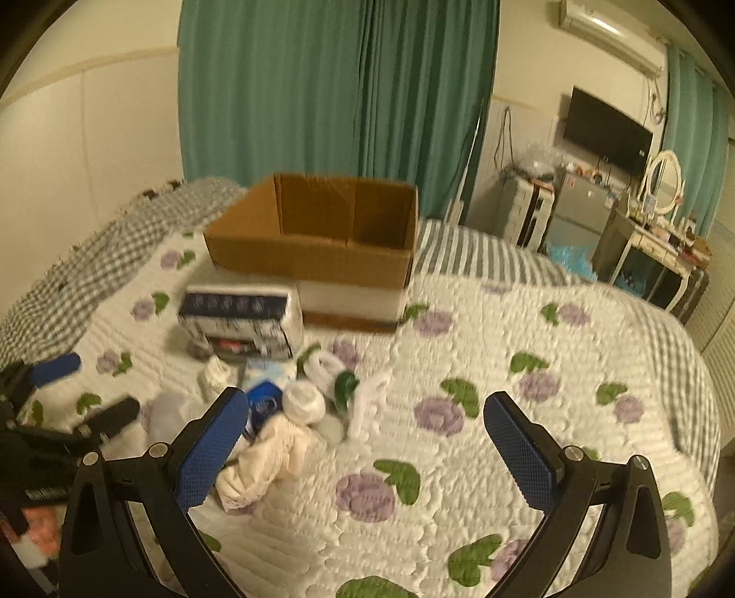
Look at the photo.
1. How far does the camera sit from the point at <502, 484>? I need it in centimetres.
Close to 18.1 cm.
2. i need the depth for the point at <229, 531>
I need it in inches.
Its depth is about 6.0 in.
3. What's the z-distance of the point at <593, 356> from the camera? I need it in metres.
Estimated at 0.251 m.
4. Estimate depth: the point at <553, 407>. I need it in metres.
Roughly 0.225 m.
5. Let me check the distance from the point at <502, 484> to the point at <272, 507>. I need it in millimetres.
Around 187 mm, point to point.
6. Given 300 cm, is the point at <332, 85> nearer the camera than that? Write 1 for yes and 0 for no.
1
